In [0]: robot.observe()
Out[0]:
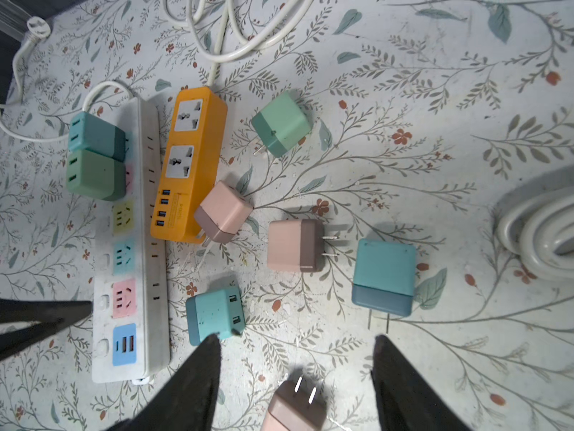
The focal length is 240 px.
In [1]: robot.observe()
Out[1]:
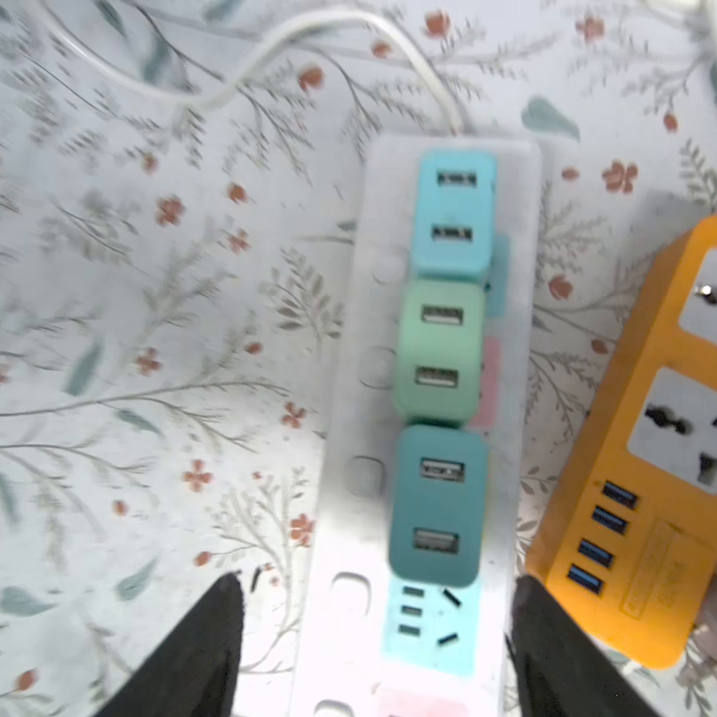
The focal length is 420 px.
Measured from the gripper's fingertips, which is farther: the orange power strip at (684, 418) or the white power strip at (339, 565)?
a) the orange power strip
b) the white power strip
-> a
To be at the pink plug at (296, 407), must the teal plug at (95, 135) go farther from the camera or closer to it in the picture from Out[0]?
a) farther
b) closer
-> b
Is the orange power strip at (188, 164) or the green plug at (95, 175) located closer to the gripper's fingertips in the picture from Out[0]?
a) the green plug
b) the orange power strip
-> b
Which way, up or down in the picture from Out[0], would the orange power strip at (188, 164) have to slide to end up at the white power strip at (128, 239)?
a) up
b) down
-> b
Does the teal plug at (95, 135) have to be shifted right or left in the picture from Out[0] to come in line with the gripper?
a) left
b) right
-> b
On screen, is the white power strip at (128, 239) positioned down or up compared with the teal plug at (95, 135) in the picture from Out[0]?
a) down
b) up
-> a
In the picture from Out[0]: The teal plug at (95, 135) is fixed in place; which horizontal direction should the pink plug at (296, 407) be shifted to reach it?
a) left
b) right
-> a
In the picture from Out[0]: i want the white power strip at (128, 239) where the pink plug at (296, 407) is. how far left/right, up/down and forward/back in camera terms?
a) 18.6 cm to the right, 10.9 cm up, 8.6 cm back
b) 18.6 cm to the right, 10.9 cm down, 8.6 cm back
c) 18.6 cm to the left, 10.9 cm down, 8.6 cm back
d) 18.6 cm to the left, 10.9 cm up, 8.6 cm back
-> b
